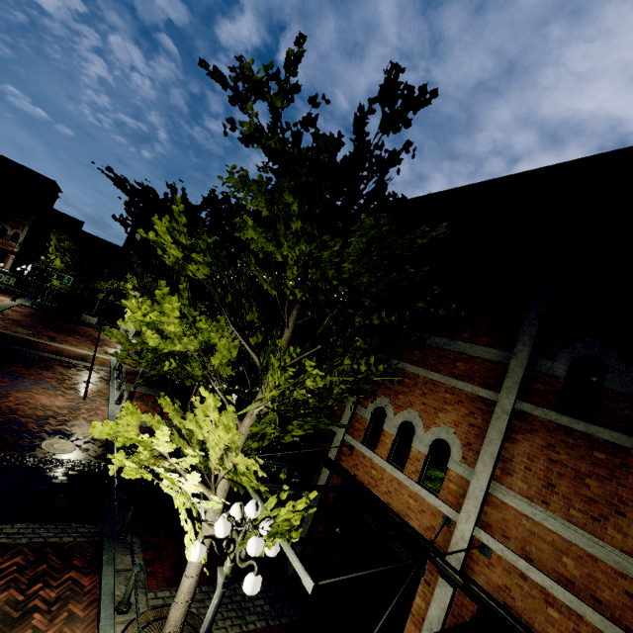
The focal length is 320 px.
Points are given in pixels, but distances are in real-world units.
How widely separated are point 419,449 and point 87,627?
7375 mm

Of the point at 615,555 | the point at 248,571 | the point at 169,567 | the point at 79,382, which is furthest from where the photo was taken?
the point at 79,382

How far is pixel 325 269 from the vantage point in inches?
201

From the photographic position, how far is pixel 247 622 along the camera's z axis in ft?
23.2

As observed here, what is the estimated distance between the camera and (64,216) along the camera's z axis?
4019 cm

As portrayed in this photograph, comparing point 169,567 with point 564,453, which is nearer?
point 564,453

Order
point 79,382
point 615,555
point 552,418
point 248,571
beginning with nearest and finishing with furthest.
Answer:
point 615,555 → point 552,418 → point 248,571 → point 79,382

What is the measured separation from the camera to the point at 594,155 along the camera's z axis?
636 centimetres

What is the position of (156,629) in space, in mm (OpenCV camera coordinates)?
(-3123, 6120, 6188)

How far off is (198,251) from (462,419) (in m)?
6.74

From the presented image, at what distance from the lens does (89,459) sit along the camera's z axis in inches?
428

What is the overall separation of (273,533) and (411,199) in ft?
31.9

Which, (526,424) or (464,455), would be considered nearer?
(526,424)

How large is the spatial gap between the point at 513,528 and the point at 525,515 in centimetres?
32

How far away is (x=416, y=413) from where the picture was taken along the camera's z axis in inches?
307

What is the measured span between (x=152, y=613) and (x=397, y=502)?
5.57 metres

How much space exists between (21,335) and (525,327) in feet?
91.1

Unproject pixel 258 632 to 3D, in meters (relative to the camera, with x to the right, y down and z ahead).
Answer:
(-1.28, 6.97, 6.98)

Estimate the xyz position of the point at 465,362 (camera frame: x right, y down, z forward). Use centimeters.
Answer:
(345, 107, 734)

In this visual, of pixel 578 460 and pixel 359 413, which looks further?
pixel 359 413

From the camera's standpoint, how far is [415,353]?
8.49 m

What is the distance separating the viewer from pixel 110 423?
543cm

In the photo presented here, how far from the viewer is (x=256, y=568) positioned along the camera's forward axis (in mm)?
4320
